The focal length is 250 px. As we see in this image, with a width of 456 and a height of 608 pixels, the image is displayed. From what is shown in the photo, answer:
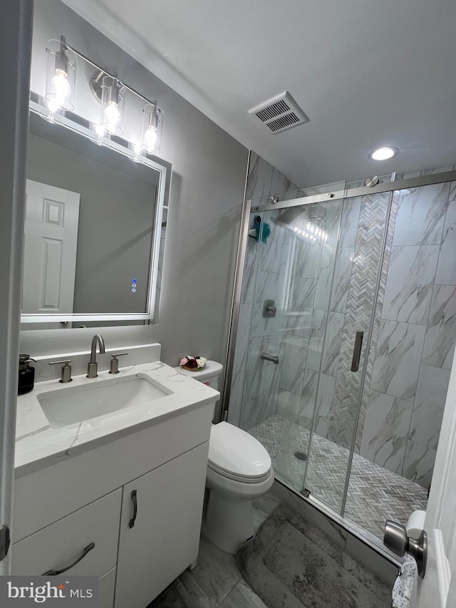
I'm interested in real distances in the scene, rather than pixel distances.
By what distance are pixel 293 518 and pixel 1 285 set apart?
1981mm

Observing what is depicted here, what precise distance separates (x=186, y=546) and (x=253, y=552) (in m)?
0.46

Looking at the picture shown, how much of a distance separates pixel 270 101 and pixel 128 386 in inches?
66.1

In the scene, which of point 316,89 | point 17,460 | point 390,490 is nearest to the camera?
point 17,460

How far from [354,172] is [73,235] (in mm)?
2102

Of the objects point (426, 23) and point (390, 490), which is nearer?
point (426, 23)

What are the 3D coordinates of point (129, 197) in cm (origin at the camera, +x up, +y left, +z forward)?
(56, 52, 130)

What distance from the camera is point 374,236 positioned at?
2.05 m

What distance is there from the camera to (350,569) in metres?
1.28

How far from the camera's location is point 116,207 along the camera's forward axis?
1262 mm

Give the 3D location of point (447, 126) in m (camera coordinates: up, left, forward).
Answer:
(1.01, -1.25, 1.42)

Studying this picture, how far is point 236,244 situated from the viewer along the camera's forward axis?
1.89 meters

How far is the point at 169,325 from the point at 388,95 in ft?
5.54

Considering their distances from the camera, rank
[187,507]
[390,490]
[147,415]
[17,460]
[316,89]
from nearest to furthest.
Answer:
1. [17,460]
2. [147,415]
3. [187,507]
4. [316,89]
5. [390,490]

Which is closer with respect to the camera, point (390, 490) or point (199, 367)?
point (199, 367)

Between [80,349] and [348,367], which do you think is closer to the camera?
[80,349]

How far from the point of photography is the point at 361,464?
211cm

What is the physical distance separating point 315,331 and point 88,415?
1471 mm

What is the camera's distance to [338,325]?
1.99m

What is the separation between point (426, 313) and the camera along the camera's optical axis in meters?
1.88

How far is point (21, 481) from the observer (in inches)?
24.4

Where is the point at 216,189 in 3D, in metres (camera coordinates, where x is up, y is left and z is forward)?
(0.78, 0.08, 1.68)

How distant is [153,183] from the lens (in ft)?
4.47
